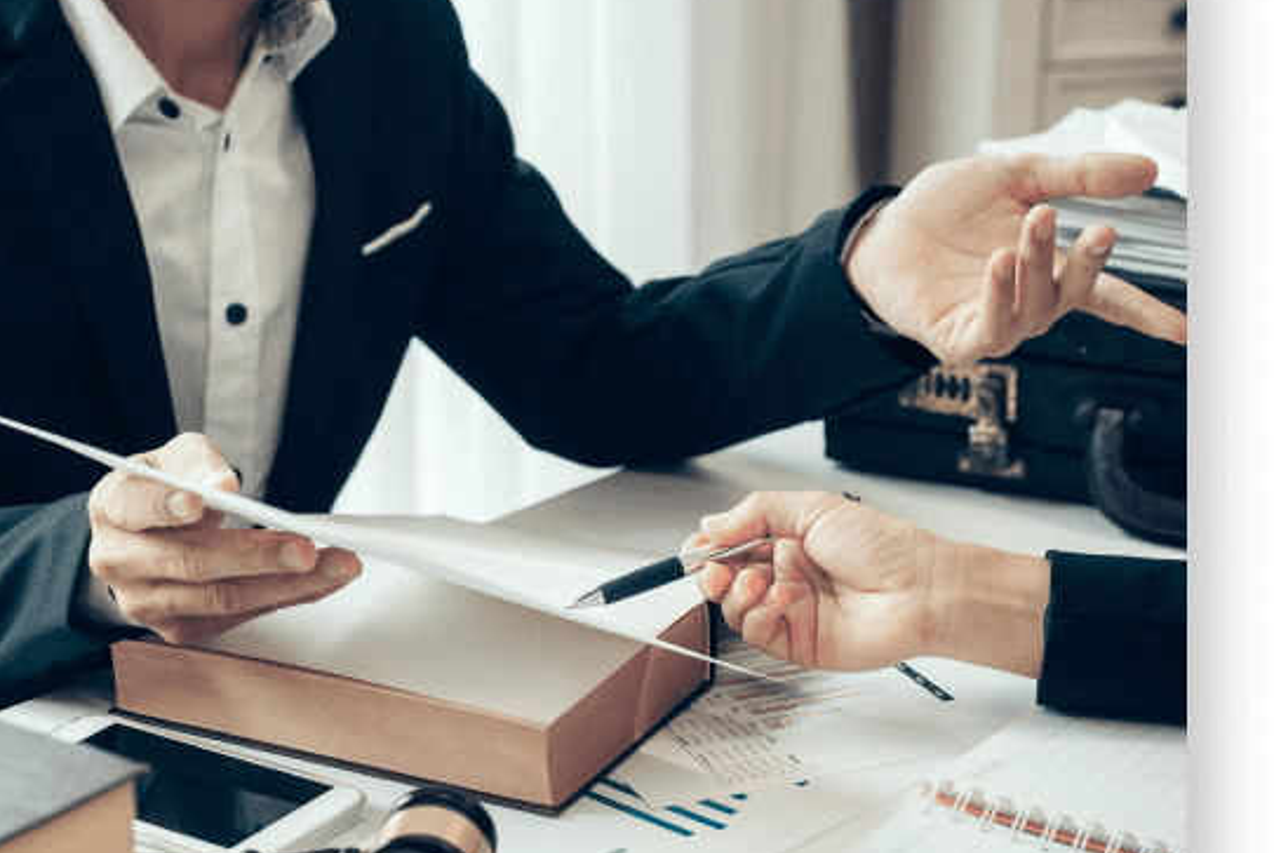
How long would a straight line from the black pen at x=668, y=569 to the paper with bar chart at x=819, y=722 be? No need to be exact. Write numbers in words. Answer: seventy-nine millimetres
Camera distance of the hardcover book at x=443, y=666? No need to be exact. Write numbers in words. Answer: seven hundred seventy-nine millimetres
